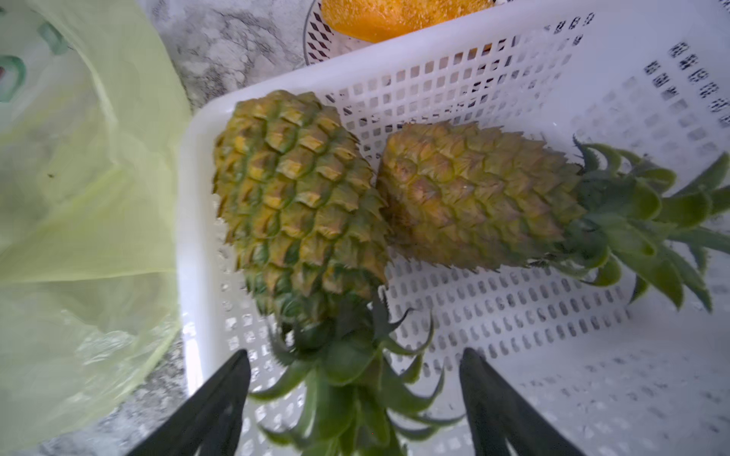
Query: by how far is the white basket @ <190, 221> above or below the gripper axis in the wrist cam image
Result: Up 19 millimetres.
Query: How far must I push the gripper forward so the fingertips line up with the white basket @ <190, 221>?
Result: Approx. 75 millimetres.
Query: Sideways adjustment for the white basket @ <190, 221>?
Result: Left 102 millimetres.
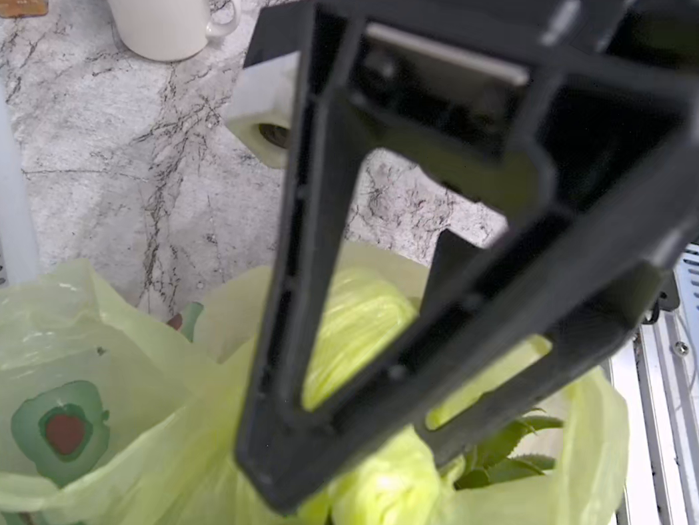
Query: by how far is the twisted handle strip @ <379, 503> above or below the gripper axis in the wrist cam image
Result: Up 17 millimetres.
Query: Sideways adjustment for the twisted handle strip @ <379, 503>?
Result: Right 6 millimetres.
